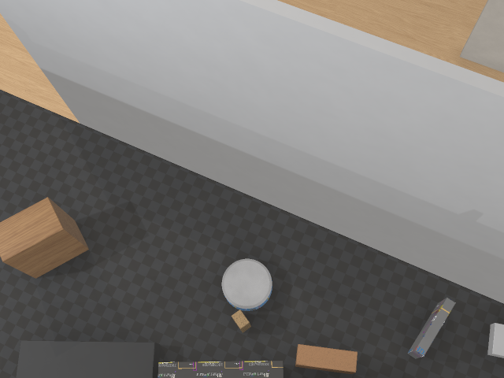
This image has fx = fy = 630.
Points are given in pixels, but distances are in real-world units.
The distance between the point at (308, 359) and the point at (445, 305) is 235 millimeters.
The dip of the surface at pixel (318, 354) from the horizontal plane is 0°.
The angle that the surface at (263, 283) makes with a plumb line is 90°.
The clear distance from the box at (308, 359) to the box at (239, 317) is 85 millimeters.
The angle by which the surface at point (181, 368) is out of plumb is 90°.
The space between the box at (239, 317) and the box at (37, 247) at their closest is 290 millimeters.
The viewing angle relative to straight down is 19°.
